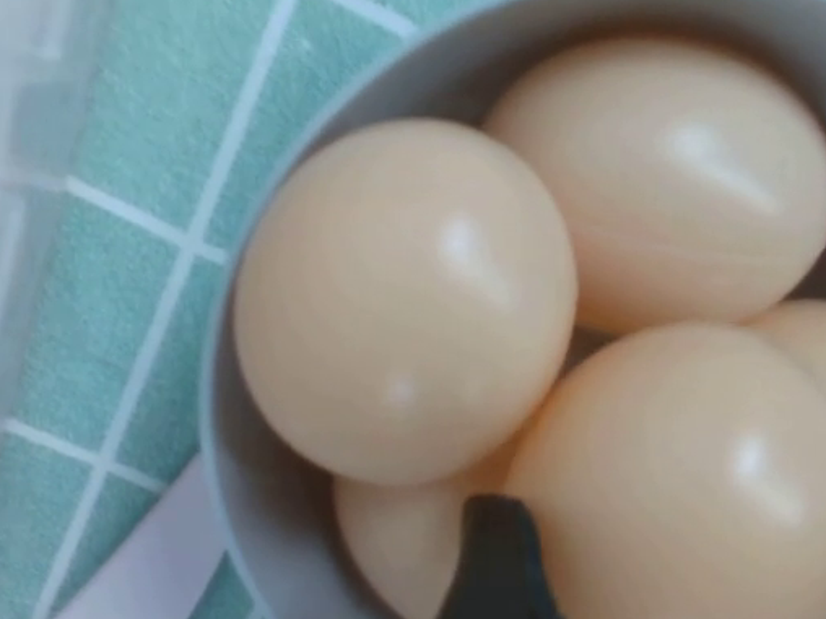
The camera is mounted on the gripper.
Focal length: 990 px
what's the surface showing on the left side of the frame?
It's a green cloth or mat with a grid of white lines.
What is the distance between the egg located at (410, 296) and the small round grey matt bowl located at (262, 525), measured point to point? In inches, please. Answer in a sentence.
As the crow flies, the egg located at (410, 296) to the small round grey matt bowl located at (262, 525) is 2.2 inches.
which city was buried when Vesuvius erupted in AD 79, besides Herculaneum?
Pompeii was buried by that eruption.
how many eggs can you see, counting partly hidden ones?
Five eggs are visible, some of them only partly.
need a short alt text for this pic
Close-up from above of smooth, light brown eggs in a grey bowl.
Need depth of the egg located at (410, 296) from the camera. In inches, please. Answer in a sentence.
The scene depth at the egg located at (410, 296) is 4.4 inches.
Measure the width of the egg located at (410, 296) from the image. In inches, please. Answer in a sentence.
The estimated width of the egg located at (410, 296) is 1.6 inches.
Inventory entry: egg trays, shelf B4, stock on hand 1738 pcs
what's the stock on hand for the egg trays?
1738 pcs
